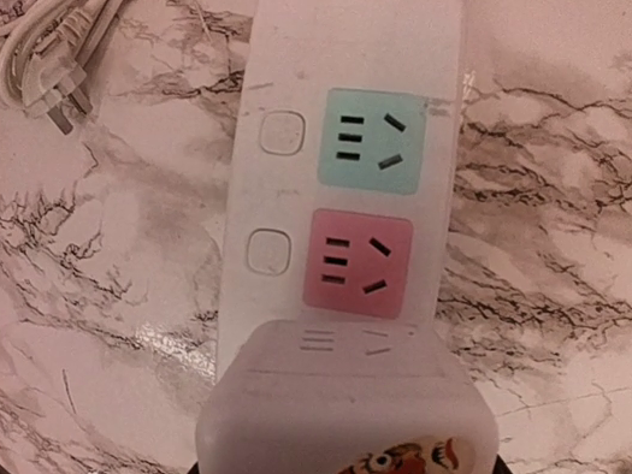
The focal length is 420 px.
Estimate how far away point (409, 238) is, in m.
0.135
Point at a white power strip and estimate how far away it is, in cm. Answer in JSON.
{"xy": [348, 128], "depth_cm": 13.4}
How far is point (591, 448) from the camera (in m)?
0.160
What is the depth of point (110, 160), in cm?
18.5
